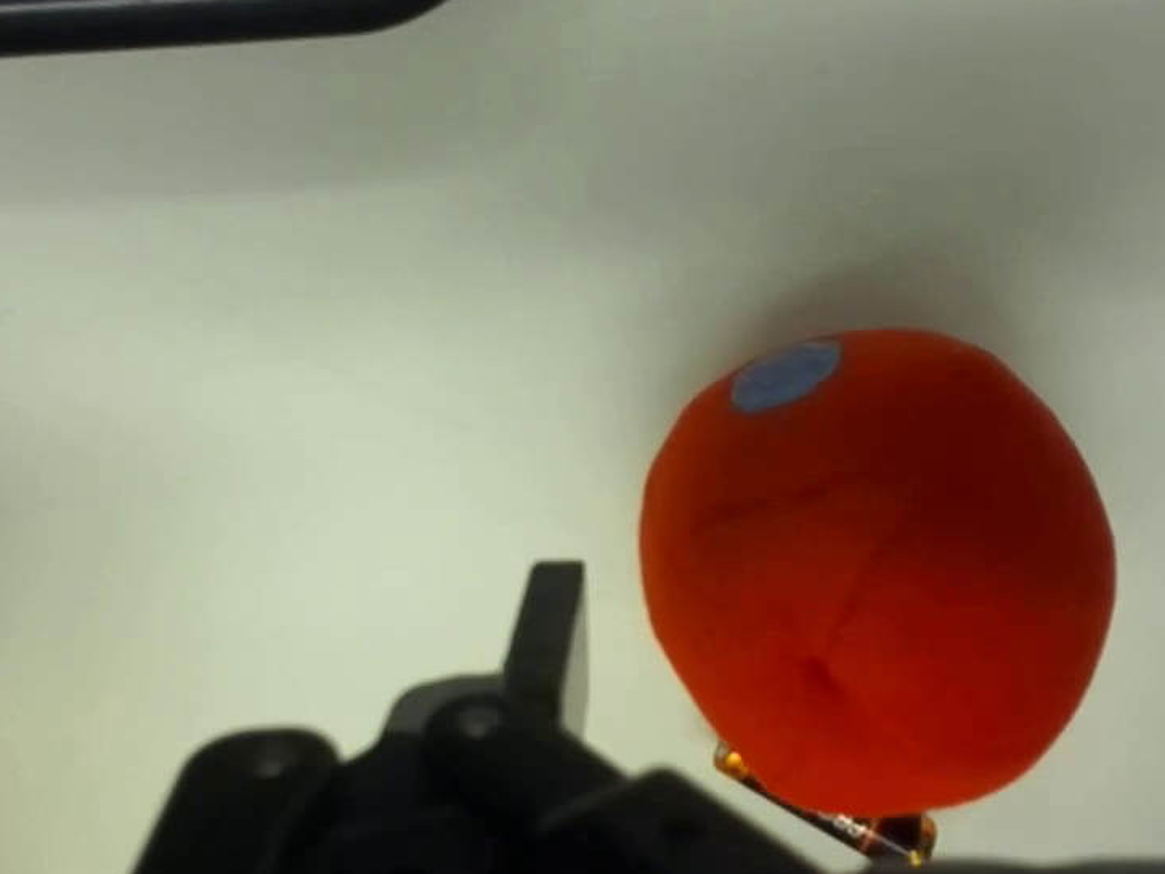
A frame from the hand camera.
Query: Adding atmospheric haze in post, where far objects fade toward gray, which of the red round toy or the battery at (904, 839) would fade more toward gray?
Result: The battery.
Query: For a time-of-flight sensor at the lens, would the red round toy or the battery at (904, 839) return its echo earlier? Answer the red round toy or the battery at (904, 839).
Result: The red round toy.
